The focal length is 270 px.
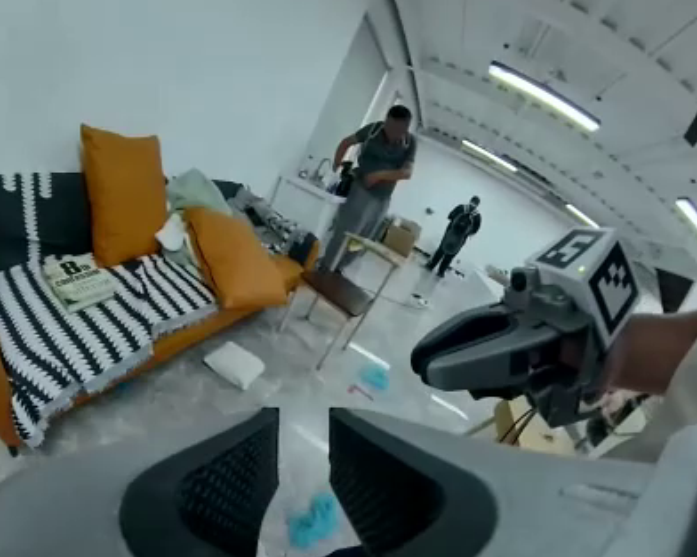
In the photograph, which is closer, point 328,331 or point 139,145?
point 139,145

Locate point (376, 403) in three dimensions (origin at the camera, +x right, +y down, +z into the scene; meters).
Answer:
(0.167, 0.714, 1.462)

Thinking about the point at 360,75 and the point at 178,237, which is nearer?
the point at 178,237

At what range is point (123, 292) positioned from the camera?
2.320ft

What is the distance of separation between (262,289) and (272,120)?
3.982 ft

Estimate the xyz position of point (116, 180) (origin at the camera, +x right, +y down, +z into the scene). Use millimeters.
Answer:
(-813, -357, 720)

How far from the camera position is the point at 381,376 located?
1.68 meters

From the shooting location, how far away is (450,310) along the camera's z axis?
3.40 m

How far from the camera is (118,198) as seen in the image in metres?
0.74

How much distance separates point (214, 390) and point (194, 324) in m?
0.36

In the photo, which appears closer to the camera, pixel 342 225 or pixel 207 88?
pixel 207 88

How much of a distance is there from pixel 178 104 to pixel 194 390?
128.5 centimetres

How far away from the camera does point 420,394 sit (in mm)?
1706

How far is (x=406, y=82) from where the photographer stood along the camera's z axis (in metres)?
3.21

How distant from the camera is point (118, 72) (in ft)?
2.08

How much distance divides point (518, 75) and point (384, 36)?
1351 millimetres

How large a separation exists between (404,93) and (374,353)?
11.750ft

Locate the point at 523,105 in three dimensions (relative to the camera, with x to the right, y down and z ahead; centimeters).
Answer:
(203.8, -195.3, 253.0)

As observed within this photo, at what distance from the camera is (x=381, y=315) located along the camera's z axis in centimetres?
240.6

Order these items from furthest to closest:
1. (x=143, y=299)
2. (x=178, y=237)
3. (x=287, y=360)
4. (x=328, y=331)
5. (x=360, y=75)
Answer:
(x=360, y=75), (x=328, y=331), (x=287, y=360), (x=178, y=237), (x=143, y=299)

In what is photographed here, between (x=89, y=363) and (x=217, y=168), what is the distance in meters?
1.24

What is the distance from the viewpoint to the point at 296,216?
2.02m

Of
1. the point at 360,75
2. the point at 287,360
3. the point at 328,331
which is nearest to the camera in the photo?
the point at 287,360
